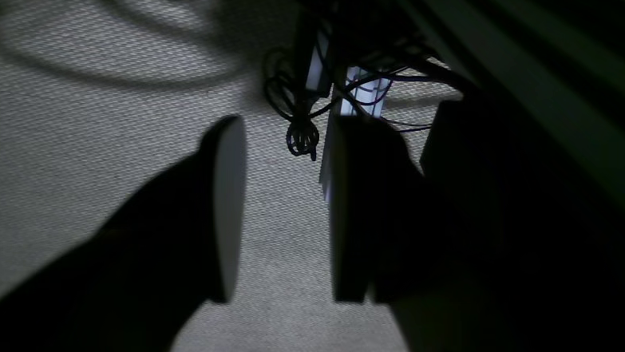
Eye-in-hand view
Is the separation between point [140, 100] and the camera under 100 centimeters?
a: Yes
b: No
a

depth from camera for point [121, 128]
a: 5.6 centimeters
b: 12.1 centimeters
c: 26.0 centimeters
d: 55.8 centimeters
d

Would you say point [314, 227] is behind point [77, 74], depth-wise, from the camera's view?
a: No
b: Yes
b

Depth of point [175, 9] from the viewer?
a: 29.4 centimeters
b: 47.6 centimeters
b

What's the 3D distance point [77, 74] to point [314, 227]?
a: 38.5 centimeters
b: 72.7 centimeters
a

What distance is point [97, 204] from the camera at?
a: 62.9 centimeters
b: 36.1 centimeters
a

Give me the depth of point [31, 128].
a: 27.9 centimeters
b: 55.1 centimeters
b

